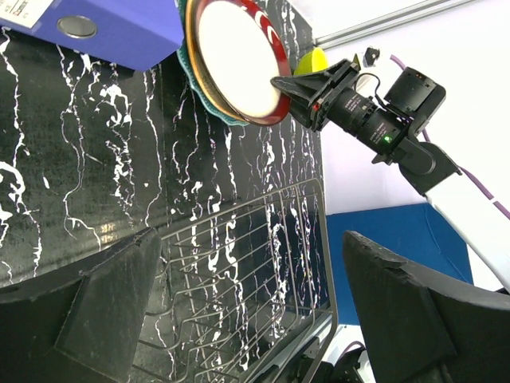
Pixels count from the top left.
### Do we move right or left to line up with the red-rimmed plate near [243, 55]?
Left.

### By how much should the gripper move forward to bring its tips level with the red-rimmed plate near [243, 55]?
36.8 cm.

